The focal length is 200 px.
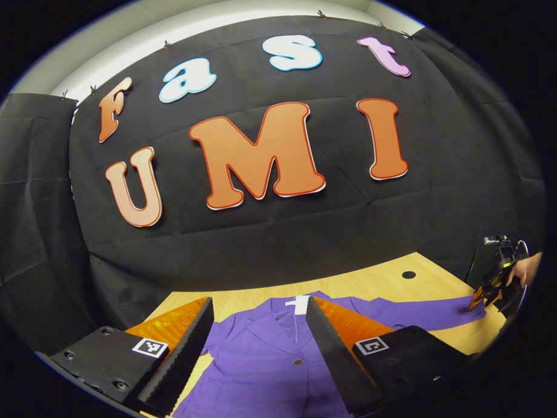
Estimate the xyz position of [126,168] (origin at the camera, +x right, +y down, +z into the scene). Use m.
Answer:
(-0.586, -0.190, 0.571)

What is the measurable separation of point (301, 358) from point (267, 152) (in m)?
0.63

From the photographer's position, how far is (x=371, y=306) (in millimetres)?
471

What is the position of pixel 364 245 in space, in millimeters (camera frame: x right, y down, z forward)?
(326, 150, 663)

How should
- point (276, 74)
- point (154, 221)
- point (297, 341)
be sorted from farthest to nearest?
point (154, 221) > point (276, 74) > point (297, 341)

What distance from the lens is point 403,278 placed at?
1.797ft

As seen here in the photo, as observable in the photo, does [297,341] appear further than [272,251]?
No

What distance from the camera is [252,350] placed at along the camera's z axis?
1.238 feet

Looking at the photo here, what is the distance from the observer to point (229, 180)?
1.883 feet

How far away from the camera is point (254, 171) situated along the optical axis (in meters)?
0.56

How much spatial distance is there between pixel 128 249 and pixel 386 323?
1027 mm

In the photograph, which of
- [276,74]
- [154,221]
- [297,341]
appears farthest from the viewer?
[154,221]

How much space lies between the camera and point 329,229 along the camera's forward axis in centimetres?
63.7

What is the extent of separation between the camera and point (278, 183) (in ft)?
1.89

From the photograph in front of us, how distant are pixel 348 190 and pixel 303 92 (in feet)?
1.25

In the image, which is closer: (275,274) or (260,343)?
(260,343)

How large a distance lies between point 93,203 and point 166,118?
23.26 inches

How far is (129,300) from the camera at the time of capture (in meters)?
0.69

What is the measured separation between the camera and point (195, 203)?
60.3 centimetres

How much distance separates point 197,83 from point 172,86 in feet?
0.34

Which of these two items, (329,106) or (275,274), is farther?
(275,274)

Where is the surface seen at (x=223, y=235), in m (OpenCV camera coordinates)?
(-0.187, 0.103, 0.640)

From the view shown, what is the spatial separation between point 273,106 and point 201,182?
0.36 m
